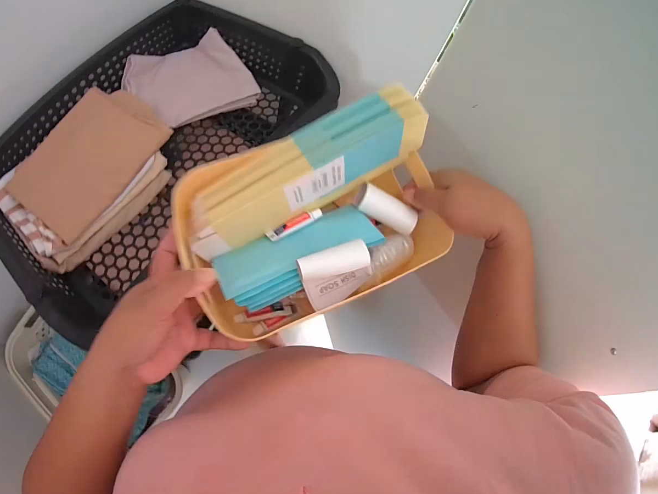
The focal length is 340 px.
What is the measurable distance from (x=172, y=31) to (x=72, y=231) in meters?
0.43

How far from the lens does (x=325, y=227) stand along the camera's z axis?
0.34 meters

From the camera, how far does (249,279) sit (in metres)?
0.30

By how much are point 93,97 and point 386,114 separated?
44.7 centimetres

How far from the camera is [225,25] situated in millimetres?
482

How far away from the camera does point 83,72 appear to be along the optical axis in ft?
1.24

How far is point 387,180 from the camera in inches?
14.58

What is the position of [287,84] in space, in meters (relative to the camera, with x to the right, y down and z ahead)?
(-0.060, -0.280, 0.533)

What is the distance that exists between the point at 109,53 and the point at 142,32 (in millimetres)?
74

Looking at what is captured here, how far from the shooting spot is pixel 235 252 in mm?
321

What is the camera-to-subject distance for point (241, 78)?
1.676 ft

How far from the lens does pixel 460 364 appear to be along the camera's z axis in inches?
14.36

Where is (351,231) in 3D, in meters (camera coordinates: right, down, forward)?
(0.022, -0.016, 0.337)

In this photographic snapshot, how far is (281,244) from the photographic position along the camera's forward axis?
319 mm

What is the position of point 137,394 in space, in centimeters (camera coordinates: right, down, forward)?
(-14.9, 12.2, 22.2)
